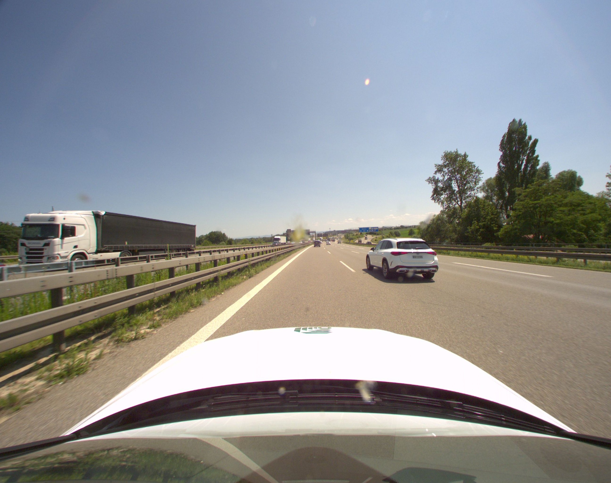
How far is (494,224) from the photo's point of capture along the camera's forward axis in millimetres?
49741

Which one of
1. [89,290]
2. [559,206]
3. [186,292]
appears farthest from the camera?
[559,206]

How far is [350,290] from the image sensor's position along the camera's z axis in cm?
716

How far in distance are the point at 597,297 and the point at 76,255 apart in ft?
82.8

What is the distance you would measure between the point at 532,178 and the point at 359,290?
70.0 metres

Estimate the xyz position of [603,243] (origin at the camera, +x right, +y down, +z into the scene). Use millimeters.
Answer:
(31532, 366, 24583)

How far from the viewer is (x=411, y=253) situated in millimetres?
7326

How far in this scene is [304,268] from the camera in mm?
13170

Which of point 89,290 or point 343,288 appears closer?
point 89,290

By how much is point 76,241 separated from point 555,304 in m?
23.7

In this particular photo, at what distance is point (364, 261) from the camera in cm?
1740

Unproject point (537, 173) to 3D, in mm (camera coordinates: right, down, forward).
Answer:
(53334, -15402, 53450)

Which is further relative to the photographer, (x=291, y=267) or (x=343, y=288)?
(x=291, y=267)

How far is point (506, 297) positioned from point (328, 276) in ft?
19.1

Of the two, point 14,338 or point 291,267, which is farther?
point 291,267

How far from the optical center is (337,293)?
674 cm

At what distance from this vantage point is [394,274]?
8226 millimetres

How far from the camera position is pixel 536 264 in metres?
14.0

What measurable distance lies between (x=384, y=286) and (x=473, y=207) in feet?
190

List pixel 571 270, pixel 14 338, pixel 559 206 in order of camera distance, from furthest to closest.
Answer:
pixel 559 206 > pixel 571 270 > pixel 14 338

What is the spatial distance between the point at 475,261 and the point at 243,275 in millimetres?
16769

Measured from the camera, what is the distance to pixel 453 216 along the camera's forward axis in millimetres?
64618

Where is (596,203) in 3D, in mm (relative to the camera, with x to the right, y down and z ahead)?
(47542, -5956, 37931)
